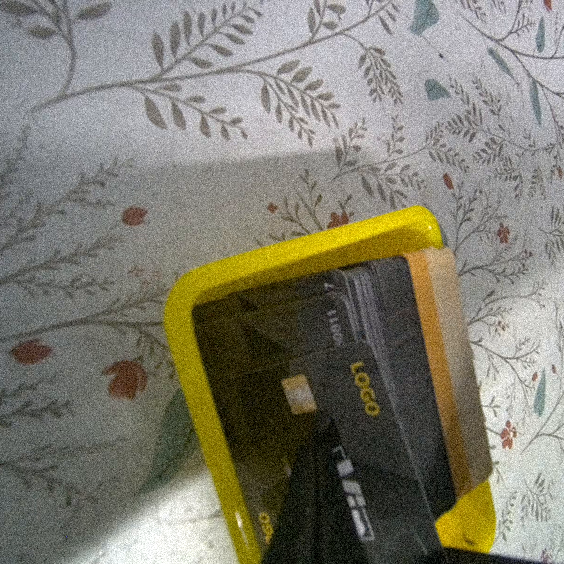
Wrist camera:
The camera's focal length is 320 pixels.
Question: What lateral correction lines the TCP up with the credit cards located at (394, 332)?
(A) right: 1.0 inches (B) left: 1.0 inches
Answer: (A)

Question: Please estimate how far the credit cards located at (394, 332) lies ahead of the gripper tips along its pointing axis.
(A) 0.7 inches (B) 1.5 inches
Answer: (A)

